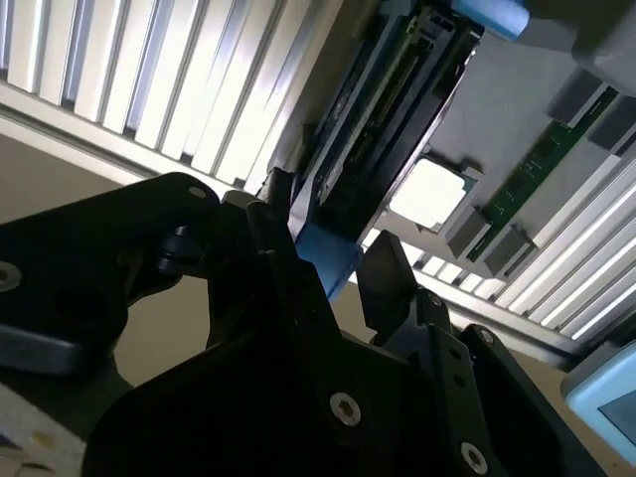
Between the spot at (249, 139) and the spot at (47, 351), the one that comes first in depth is the spot at (47, 351).
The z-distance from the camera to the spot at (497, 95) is 0.240 m.
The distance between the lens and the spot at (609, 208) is 0.290 m.
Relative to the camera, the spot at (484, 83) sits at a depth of 0.236 m.
